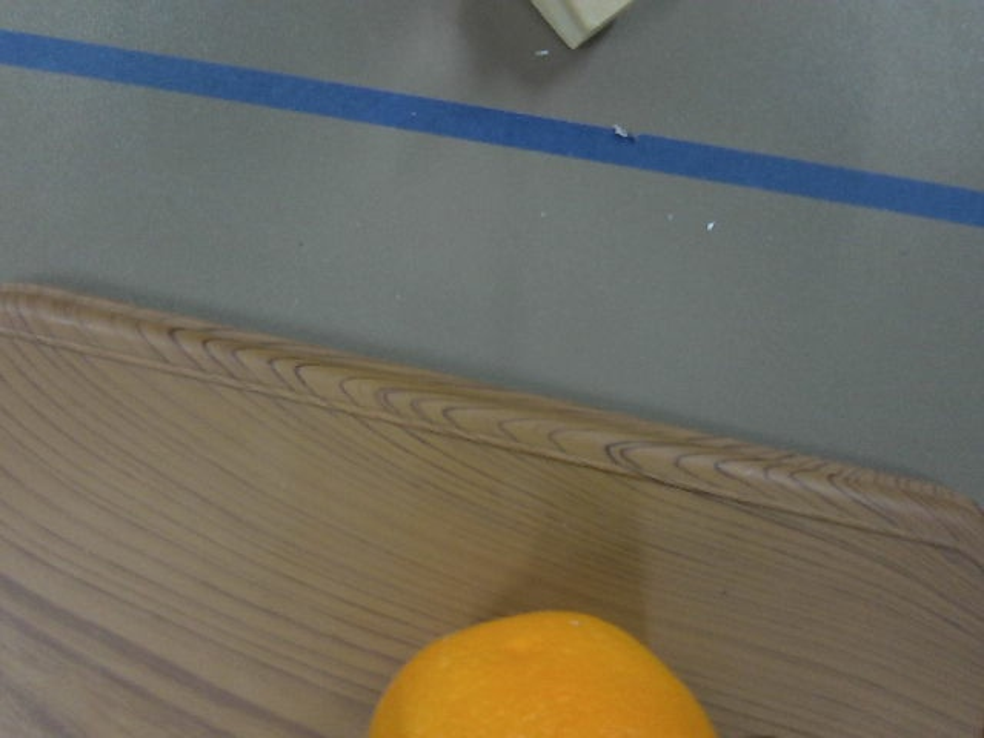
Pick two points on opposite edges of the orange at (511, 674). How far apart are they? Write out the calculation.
Real span ≈ 5.6 cm
Edges: (397, 674), (672, 674)
Apparent span = 672 - 397 = 275 px
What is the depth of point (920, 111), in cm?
20.1
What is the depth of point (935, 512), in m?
0.181
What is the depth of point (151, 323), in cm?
18.6
